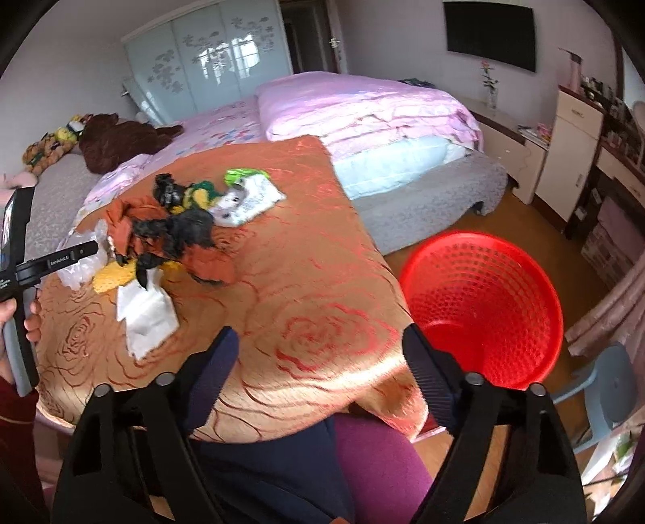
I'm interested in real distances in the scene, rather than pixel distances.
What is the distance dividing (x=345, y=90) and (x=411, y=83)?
5.230 feet

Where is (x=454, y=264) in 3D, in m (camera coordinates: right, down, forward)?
(0.178, -0.002, 0.296)

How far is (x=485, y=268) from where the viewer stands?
28.5 centimetres

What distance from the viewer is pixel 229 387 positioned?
0.148 metres

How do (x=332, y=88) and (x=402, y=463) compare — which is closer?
(x=402, y=463)

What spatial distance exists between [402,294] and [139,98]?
3896mm

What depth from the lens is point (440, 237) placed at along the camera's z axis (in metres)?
0.273

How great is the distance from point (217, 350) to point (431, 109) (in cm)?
98.8

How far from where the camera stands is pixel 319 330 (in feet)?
0.558

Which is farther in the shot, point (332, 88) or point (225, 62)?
point (225, 62)

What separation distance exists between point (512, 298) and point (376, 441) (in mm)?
256

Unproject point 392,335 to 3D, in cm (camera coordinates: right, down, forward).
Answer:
(4.9, 4.7, 16.0)

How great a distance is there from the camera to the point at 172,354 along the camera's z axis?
0.544 ft

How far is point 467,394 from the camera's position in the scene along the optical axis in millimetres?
62

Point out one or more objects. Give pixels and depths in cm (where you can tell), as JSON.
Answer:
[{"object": "blue stool", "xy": [605, 387]}, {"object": "pink-covered bed", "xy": [363, 109], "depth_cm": 68.6}, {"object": "red basket", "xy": [484, 306], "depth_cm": 31.5}]

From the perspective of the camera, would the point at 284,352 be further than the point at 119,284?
No

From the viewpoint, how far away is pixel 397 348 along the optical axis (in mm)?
154

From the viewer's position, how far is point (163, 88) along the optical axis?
2.283m
